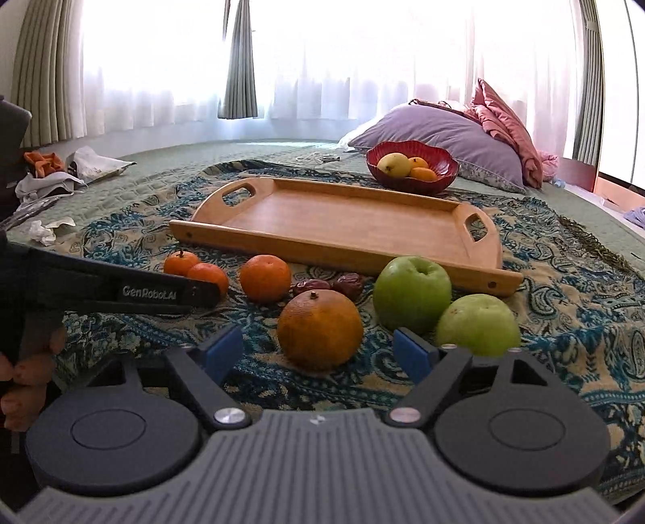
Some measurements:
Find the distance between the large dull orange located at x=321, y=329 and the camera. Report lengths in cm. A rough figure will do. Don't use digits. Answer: Sixteen centimetres
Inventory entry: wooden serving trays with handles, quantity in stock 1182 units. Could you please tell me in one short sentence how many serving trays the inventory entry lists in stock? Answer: The entry lists 1182 units in stock.
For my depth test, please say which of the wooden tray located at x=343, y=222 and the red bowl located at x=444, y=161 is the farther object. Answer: The red bowl
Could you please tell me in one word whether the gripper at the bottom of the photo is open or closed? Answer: Open
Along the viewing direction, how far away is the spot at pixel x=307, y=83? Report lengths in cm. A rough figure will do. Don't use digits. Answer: One hundred sixty centimetres
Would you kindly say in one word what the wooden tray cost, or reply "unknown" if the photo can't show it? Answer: Unknown
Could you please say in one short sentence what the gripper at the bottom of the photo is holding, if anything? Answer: The gripper at the bottom isn't holding anything.
